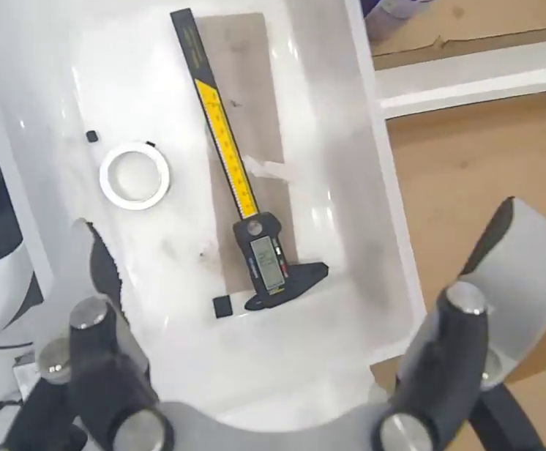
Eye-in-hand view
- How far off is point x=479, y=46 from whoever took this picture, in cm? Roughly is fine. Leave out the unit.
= 26
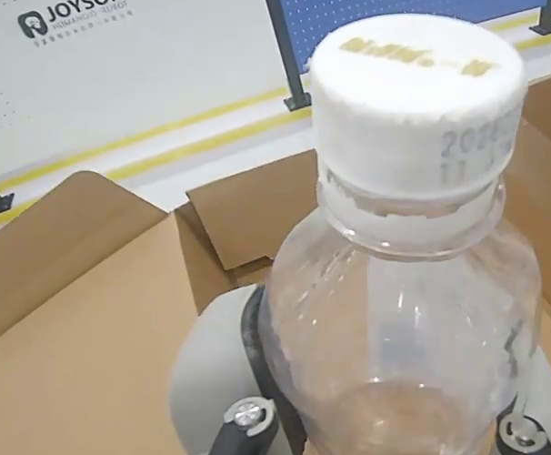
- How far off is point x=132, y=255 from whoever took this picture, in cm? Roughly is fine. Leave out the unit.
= 33
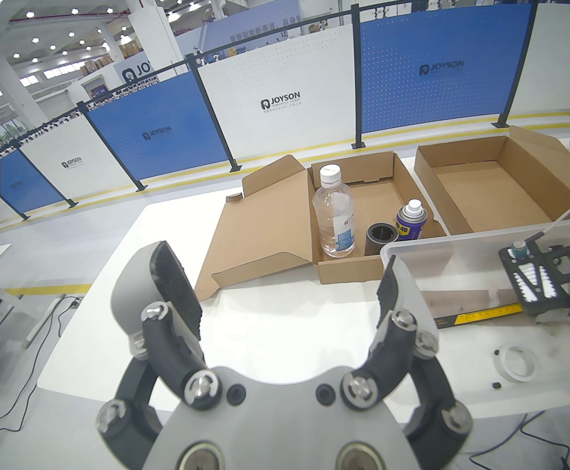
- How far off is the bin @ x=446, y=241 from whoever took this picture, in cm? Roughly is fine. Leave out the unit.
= 29
